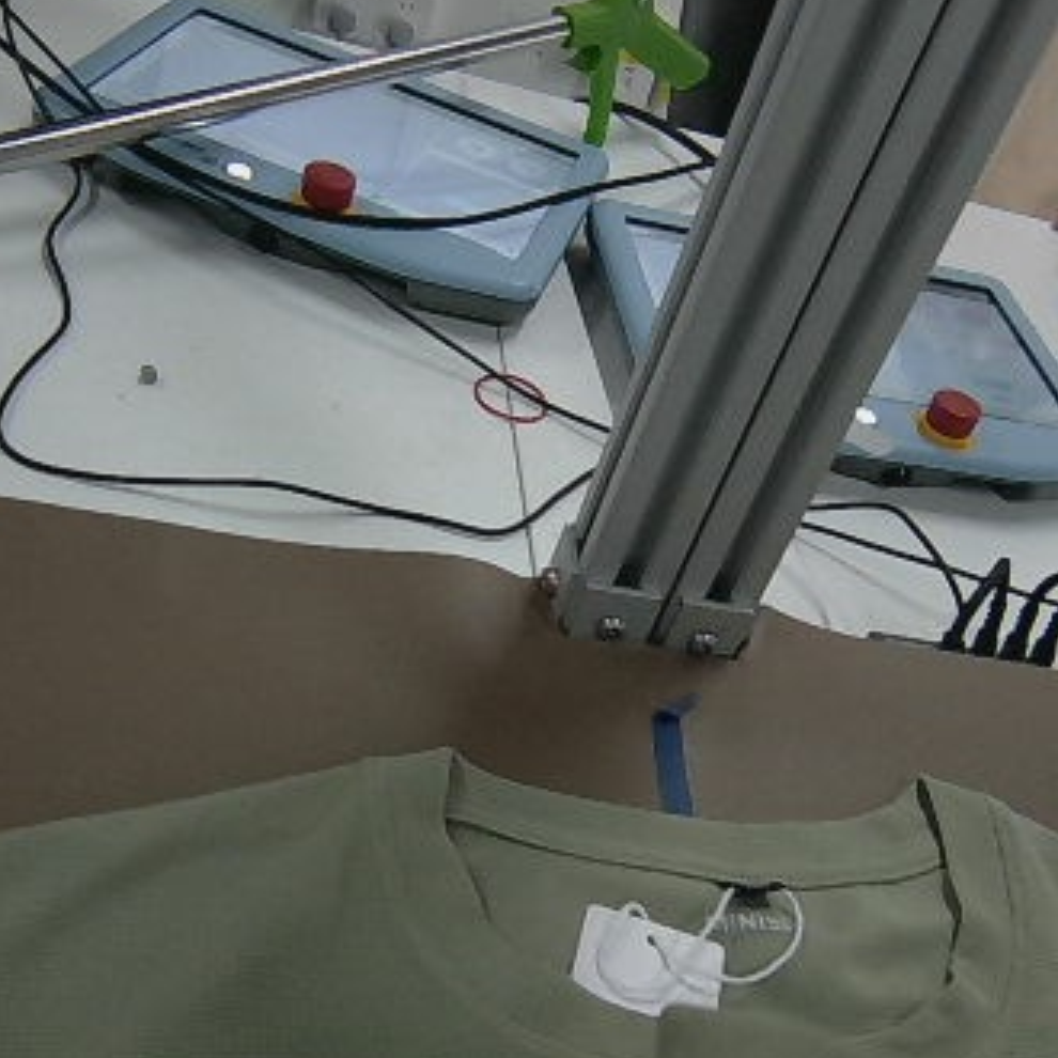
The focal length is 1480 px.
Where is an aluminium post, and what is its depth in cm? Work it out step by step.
Location: (809, 280)
Opposite edges: (700, 209), (906, 314)
Size in the image = √((906 − 700)² + (314 − 209)²) = 231 px
Real size ≈ 6.5 cm
Distance = focal length × real size / size in the image = 1480 × 6.5 / 231 = 41.6 cm
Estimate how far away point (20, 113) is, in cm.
92.4
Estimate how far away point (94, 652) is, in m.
0.457
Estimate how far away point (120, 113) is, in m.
0.793
